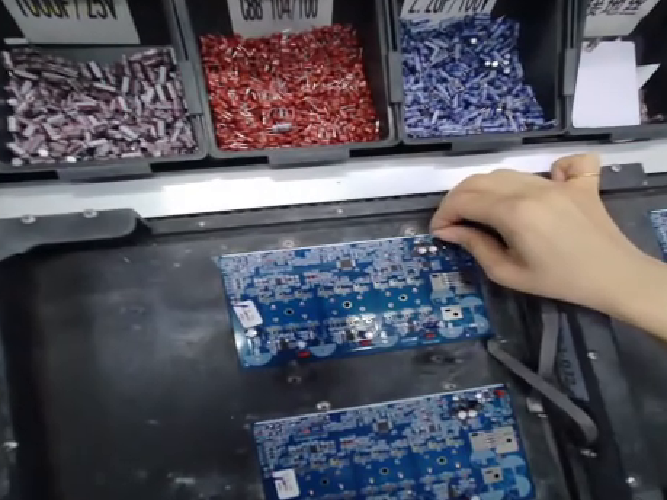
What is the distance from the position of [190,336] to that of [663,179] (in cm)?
35.1

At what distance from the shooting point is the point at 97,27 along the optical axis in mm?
302

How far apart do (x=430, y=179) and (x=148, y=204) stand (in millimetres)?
189

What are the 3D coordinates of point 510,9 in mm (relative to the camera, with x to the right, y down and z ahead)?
(122, -217, 339)

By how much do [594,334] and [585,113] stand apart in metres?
0.233

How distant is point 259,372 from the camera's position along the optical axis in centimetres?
26.8

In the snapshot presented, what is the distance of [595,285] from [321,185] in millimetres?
177

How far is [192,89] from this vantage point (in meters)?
0.271

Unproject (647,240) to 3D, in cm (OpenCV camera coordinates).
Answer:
(22.6, -0.8, 32.7)

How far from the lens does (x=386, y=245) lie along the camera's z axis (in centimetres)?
29.7

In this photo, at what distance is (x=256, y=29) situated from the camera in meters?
0.321

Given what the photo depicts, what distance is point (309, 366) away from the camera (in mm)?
270

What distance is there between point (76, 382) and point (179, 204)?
0.152 metres

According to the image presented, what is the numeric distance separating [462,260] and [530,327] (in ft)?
0.237

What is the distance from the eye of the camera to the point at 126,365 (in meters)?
0.260

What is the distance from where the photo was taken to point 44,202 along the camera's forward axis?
27.9 centimetres

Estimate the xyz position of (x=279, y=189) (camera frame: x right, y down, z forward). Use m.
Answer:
(-0.034, -0.050, 0.301)

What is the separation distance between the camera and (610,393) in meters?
0.244
